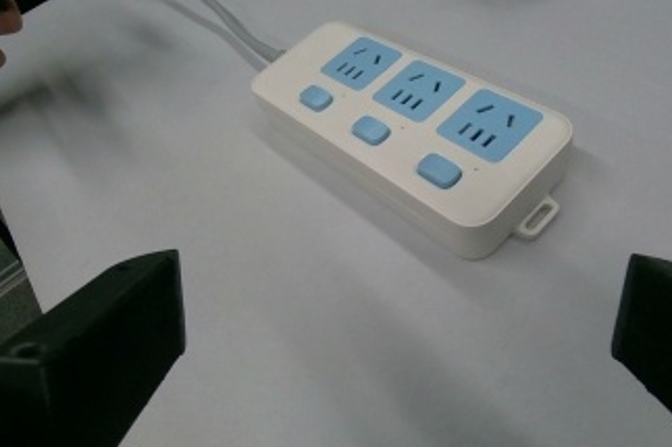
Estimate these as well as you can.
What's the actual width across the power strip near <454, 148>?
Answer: 7.5 centimeters.
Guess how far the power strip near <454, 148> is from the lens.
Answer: 19.6 centimeters.
